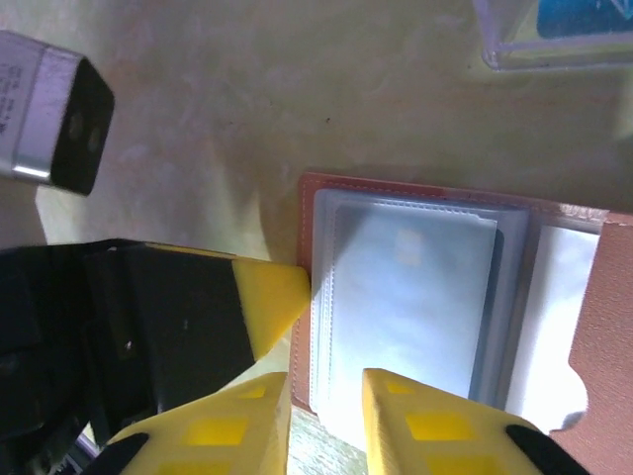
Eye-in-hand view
How much distance separates the camera from the point at (92, 147)? 14.3cm.
Where along the depth axis is the point at (587, 214), counting from the camera? 10.3cm.
So how far away from us is the point at (265, 340) in this picture? 13.1cm.
What's the camera's distance to the point at (549, 300)? 11.1cm.
In this picture, how far from the camera is the point at (465, 236)? 10.8cm.
